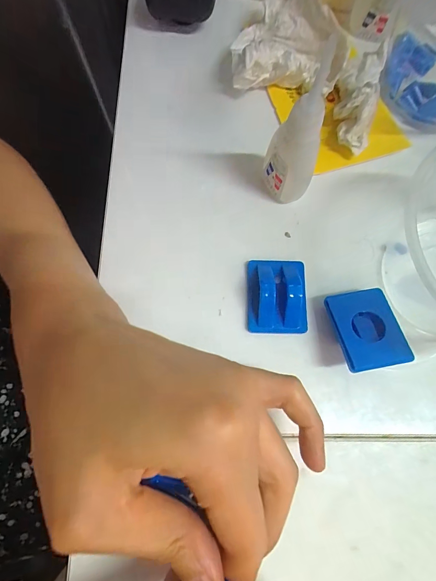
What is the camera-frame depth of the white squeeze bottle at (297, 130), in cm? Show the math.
Edges: (332, 34), (295, 201)
True span parallel to the image plane ≈ 9.0 cm
Span in the image = √((332 − 295)² + (201 − 34)²) = 171 px
Focal length ≈ 320 px
Distance from the camera = focal length × true span ÷ span in the image = 320 × 9.0 ÷ 171 = 16.8 cm
